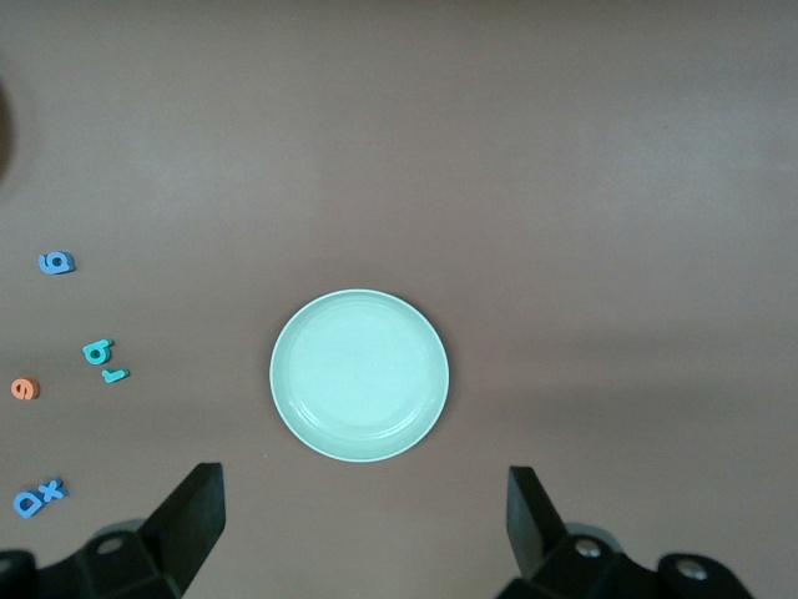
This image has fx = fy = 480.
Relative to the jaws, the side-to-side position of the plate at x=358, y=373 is 3.6 cm to the left.
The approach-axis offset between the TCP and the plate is 38.5 cm.
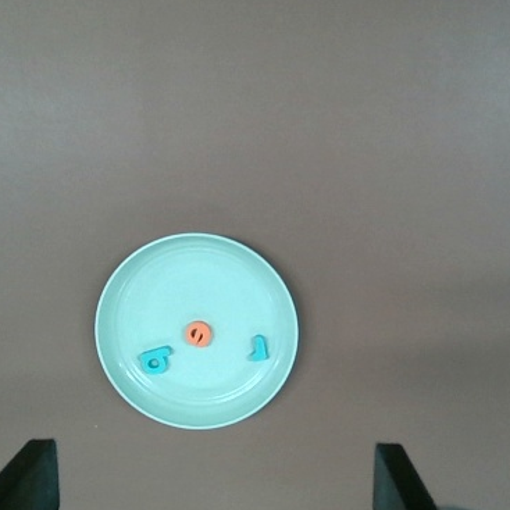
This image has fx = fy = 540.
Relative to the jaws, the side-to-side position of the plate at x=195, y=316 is 4.7 cm to the left.
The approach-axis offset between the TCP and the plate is 37.7 cm.
